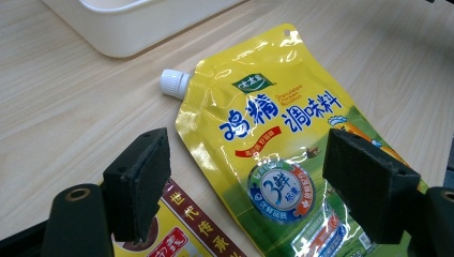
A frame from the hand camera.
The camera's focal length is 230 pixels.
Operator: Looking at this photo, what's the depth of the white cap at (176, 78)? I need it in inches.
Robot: 6.9 in
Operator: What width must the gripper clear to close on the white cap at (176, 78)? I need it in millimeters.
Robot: 20 mm
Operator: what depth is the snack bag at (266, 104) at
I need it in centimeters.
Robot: 17.7 cm
